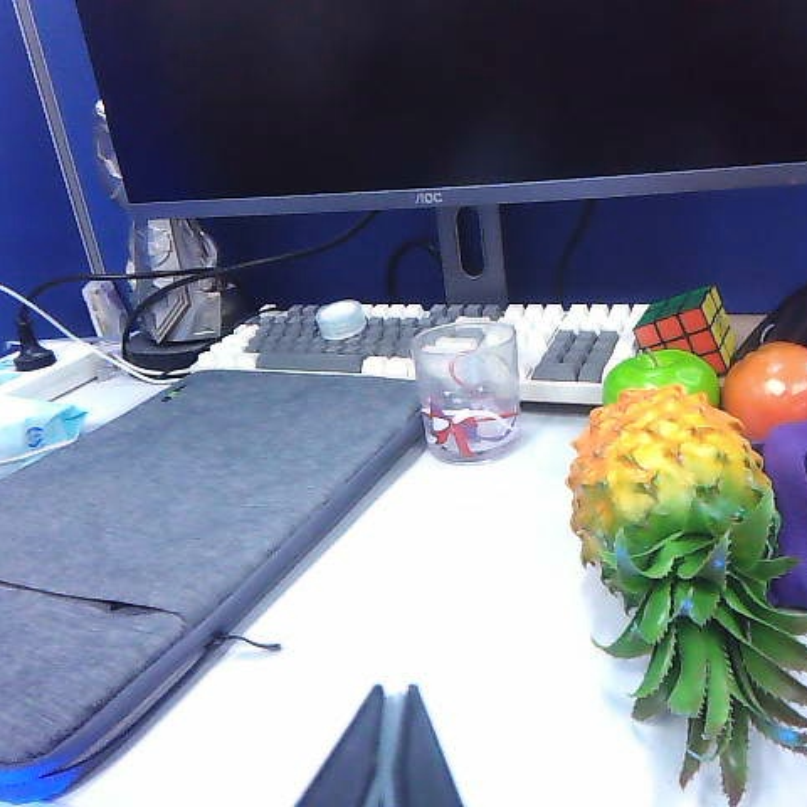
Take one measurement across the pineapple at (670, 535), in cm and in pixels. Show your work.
Actual size ≈ 16.6 cm
Edge pixels: (611, 403), (757, 730)
Size in the image = √((757 - 611)² + (730 - 403)²) = 358 px
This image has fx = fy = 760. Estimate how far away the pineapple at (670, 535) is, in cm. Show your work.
Distance from the camera = focal length · actual size / size in the image = 760 · 16.6 / 358 = 35.2 cm
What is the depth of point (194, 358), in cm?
81.1
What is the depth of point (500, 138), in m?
0.612
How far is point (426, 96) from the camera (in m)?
0.617
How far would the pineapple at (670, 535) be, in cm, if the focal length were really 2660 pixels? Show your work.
Distance from the camera = focal length · actual size / size in the image = 2660 · 16.6 / 358 = 123.3 cm
